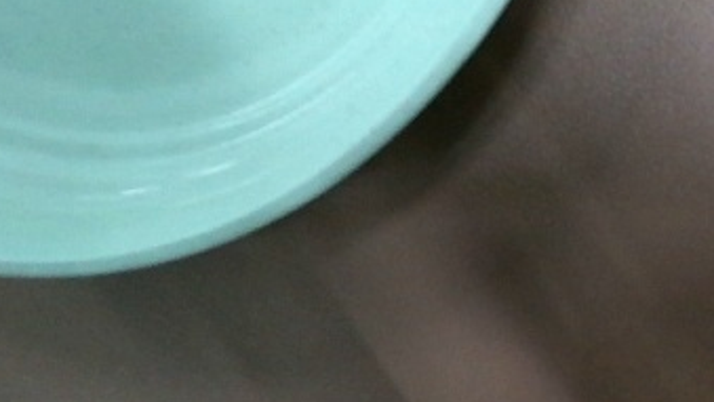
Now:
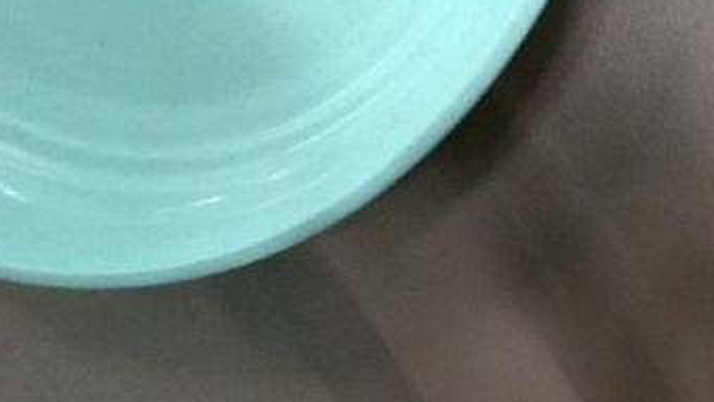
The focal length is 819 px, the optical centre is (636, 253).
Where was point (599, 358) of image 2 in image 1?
[557, 370]
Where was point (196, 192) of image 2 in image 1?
[138, 180]
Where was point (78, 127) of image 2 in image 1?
[14, 107]
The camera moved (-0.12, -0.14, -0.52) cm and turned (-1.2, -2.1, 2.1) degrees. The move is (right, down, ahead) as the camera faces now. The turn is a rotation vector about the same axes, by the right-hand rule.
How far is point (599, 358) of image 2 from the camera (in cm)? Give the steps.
In image 1: (557, 370)
Lens distortion: small
With the camera's turn undone = (557, 370) rotated by (1.2, 2.1, -2.1) degrees = (591, 354)
Parallax in x = 591 - 599 = -8 px, too small to triangulate
Depth by eye: about 15.9 cm
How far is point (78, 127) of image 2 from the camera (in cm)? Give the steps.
In image 1: (14, 107)
Lens distortion: too large to triangulate
Depth by eye: about 15.3 cm
